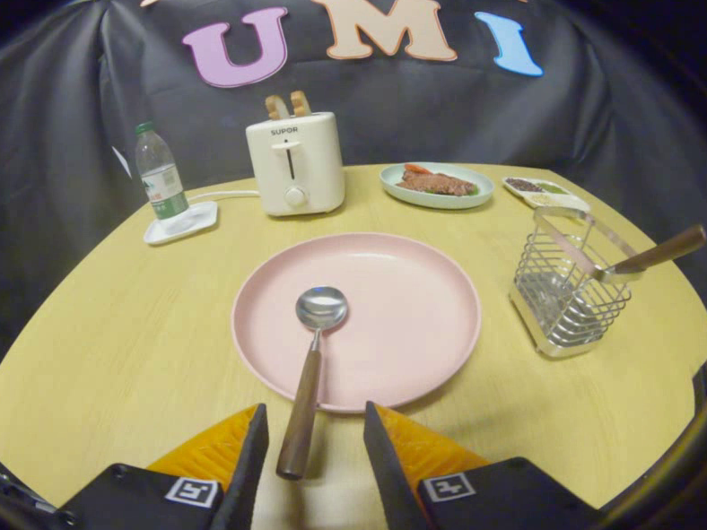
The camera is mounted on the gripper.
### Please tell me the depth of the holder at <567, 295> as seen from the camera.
roughly 0.171 m

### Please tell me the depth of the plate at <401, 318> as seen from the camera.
roughly 0.245 m

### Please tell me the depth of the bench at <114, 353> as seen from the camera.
roughly 0.213 m

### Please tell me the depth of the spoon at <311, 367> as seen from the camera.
roughly 0.172 m

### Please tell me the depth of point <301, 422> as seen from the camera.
roughly 0.123 m

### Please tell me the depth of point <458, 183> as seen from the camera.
roughly 0.430 m

